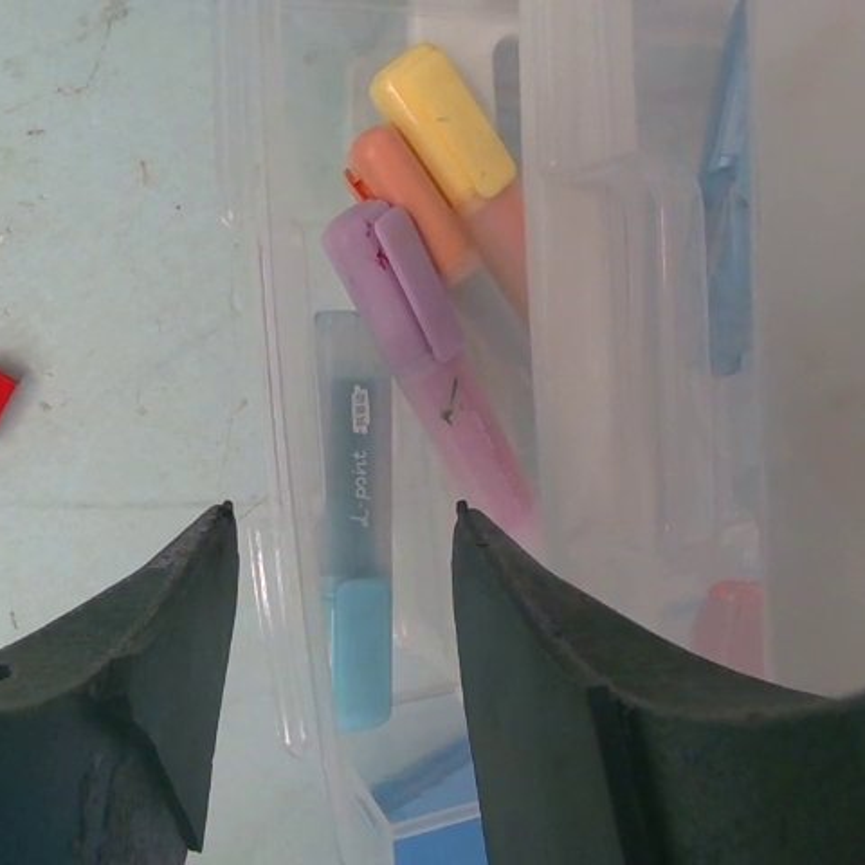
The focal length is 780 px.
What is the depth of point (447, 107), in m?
0.21
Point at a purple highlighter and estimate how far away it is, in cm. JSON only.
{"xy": [375, 247], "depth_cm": 19.8}
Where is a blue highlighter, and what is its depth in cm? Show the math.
Position in the image: (354, 370)
Endpoints: (353, 312), (360, 730)
Apparent size = sqrt((360 - 353)^2 + (730 - 312)^2) = 418 px
True size ≈ 11.6 cm
Depth = focal length * true size / apparent size = 780 * 11.6 / 418 = 21.6 cm
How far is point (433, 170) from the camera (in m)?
0.21
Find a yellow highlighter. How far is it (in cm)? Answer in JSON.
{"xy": [422, 98], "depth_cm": 20.8}
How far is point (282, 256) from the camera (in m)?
0.29
